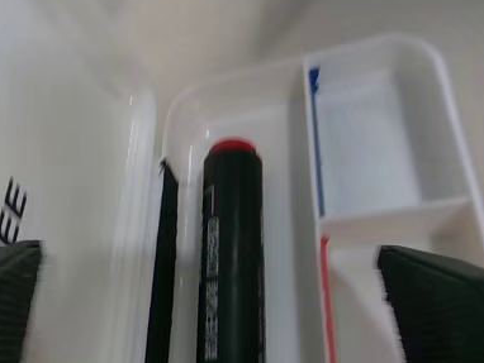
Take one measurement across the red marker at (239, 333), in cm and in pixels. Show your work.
Actual size ≈ 1.9 cm
Edges: (198, 333), (264, 333)
Apparent size = 264 − 198 = 66 px
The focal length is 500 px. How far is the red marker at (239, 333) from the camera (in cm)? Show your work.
Depth = focal length × actual size / apparent size = 500 × 1.9 / 66 = 14.4 cm
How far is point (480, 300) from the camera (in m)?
0.07
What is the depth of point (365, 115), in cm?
17.9
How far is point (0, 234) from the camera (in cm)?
11.8
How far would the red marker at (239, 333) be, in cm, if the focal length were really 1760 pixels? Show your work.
Depth = focal length × actual size / apparent size = 1760 × 1.9 / 66 = 50.7 cm
